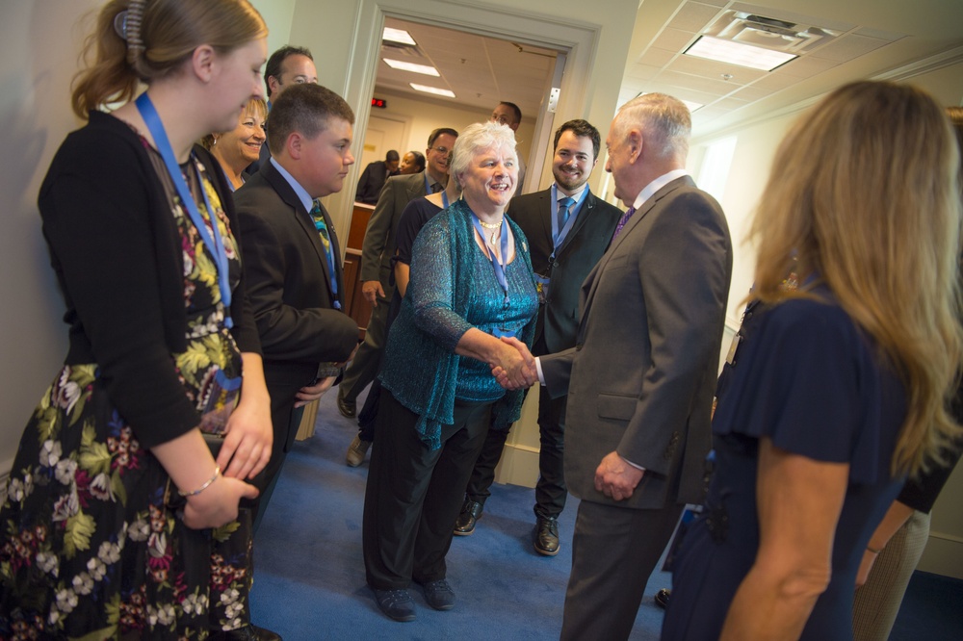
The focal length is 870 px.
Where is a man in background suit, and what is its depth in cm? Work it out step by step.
Position in the image: (638, 371)
Edge pixels: (608, 636), (673, 101)
Span in the image = √((673 − 608)² + (636 − 101)²) = 539 px
Real span ≈ 125.9 cm
Distance = focal length × real span / span in the image = 870 × 125.9 / 539 = 203.2 cm
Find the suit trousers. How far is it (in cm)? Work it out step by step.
Position in the image: (416, 492)
Edge pixels: (389, 588), (456, 401)
Span in the image = √((456 − 389)² + (588 − 401)²) = 199 px
Real span ≈ 61.9 cm
Distance = focal length × real span / span in the image = 870 × 61.9 / 199 = 270.6 cm
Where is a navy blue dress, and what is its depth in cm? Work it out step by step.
Position in the image: (806, 419)
Edge pixels: (716, 638), (844, 312)
Span in the image = √((844 − 716)² + (638 − 312)²) = 350 px
Real span ≈ 54.8 cm
Distance = focal length × real span / span in the image = 870 × 54.8 / 350 = 136.2 cm
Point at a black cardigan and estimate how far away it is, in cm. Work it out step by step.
Position in the image: (125, 273)
Edge pixels: (91, 115), (166, 441)
Span in the image = √((166 − 91)² + (441 − 115)²) = 335 px
Real span ≈ 54.7 cm
Distance = focal length × real span / span in the image = 870 × 54.7 / 335 = 142.1 cm
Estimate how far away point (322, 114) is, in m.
2.164
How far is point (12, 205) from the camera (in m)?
1.695
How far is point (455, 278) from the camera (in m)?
2.510
